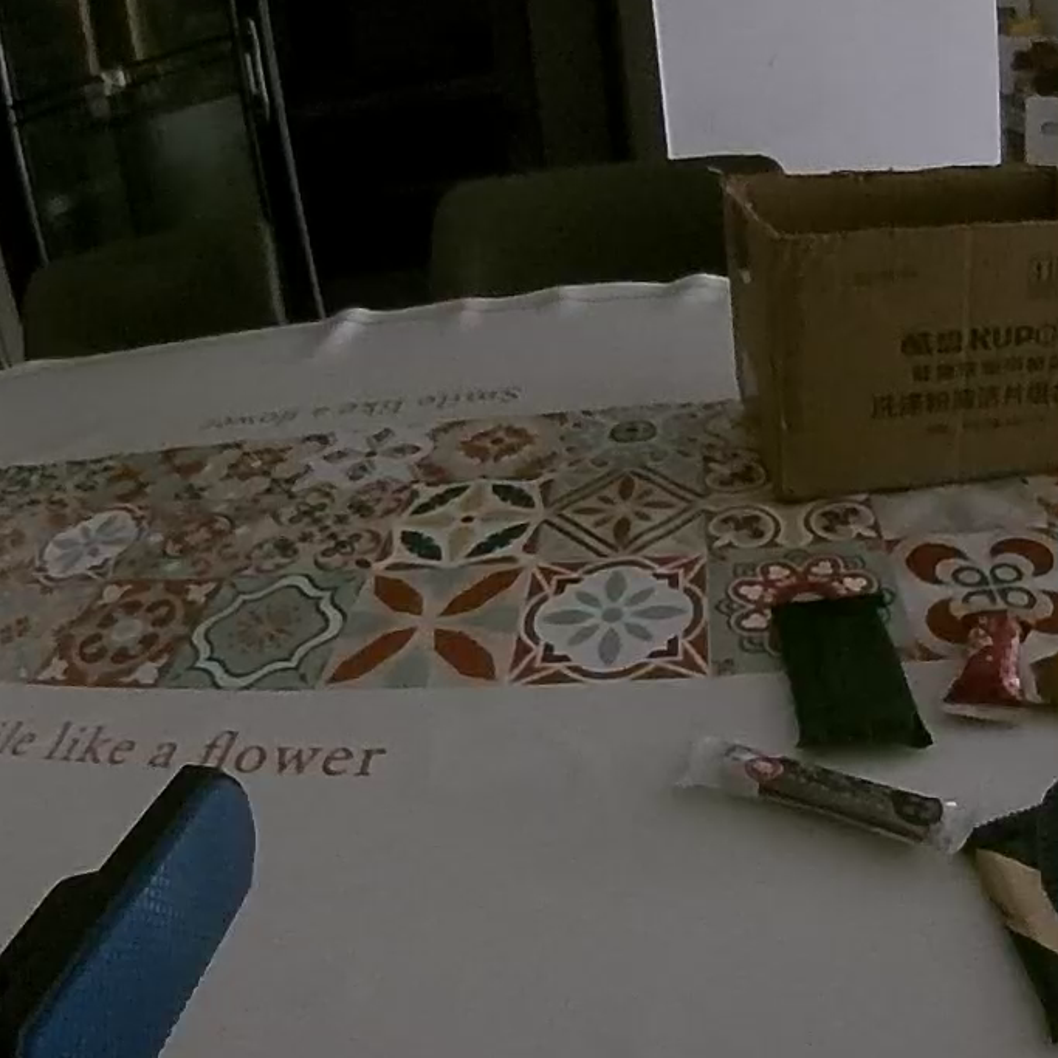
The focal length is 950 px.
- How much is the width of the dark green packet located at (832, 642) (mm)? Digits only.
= 47
